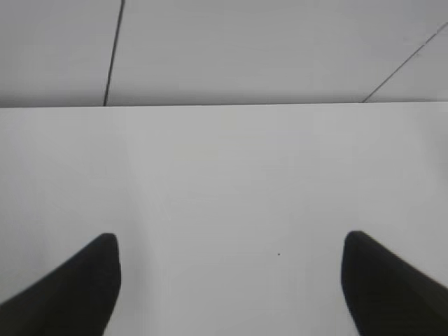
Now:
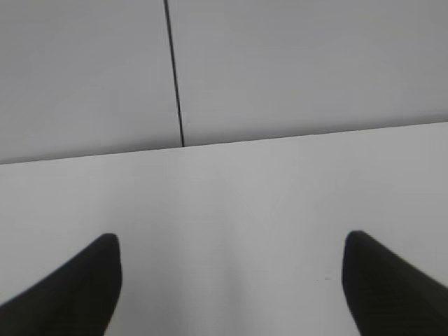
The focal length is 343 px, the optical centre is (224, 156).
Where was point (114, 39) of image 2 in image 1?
out of view
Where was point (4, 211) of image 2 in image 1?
out of view
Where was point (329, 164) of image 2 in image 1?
[262, 134]
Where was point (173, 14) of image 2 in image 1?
out of view
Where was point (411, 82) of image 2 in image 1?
[339, 62]
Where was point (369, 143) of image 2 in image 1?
[294, 116]
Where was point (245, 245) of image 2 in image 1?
[188, 218]
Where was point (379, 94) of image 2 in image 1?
[311, 69]
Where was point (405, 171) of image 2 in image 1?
[323, 145]
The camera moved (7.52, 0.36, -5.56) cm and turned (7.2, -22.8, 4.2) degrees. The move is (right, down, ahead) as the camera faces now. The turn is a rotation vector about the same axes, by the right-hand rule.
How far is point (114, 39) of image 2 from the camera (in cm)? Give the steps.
In image 1: out of view, so can't triangulate
Depth ≈ 31.7 cm
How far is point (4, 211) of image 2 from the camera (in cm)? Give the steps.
In image 1: out of view, so can't triangulate
Depth ≈ 37.2 cm
